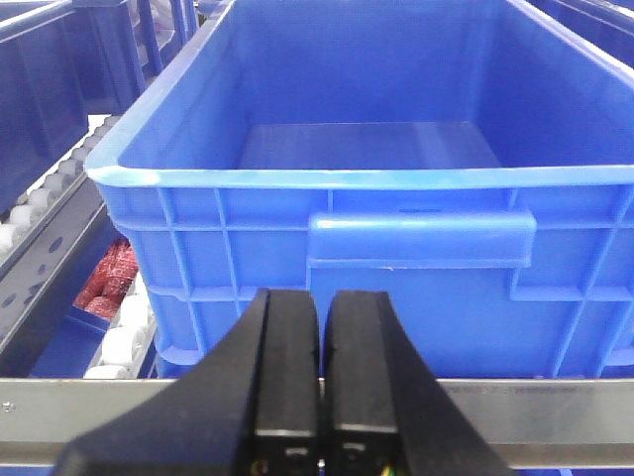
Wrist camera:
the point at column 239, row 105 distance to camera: 54.0 cm
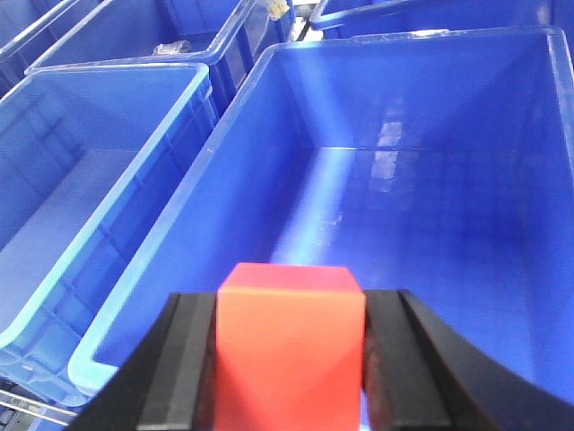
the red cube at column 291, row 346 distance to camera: 10.1 cm
